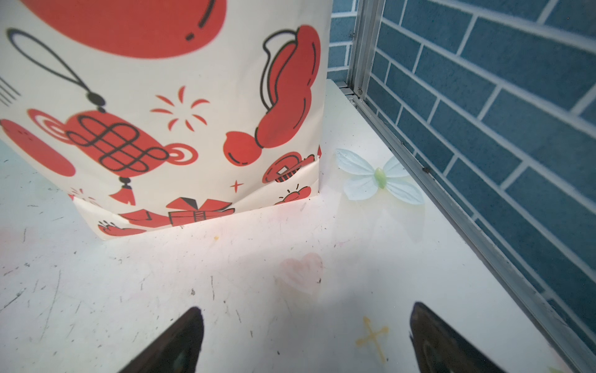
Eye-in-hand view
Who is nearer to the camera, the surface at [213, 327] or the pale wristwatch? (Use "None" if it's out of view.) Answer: None
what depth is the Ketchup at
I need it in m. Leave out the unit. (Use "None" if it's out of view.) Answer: None
How far is the printed butterfly from where the picture was taken (m)? Leave out the unit. (Use "None" if it's out of view.) Answer: 0.249
